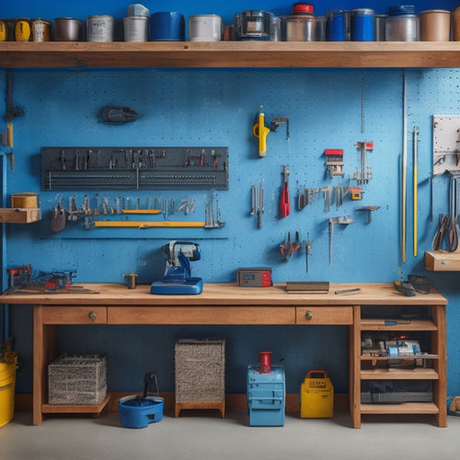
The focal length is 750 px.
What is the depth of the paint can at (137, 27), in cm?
469.5
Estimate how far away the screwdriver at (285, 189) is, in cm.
515.6
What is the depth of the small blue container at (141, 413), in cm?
481.2
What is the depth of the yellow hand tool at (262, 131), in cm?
511.3
